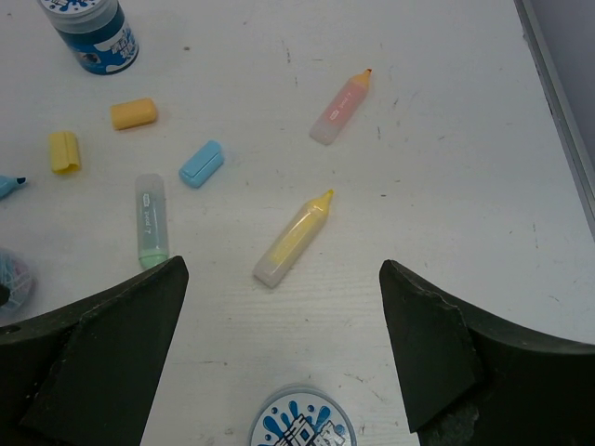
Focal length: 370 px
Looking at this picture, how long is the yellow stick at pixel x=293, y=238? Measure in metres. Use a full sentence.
The length of the yellow stick at pixel x=293, y=238 is about 0.104 m.
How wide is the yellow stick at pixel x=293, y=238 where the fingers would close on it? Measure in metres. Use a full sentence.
The breadth of the yellow stick at pixel x=293, y=238 is about 0.025 m.
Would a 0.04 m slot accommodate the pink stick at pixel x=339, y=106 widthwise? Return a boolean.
True
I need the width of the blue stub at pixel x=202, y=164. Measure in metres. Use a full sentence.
The blue stub at pixel x=202, y=164 measures 0.024 m across.
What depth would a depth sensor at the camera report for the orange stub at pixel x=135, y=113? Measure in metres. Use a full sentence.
Measured from the camera, the orange stub at pixel x=135, y=113 is 0.346 m away.
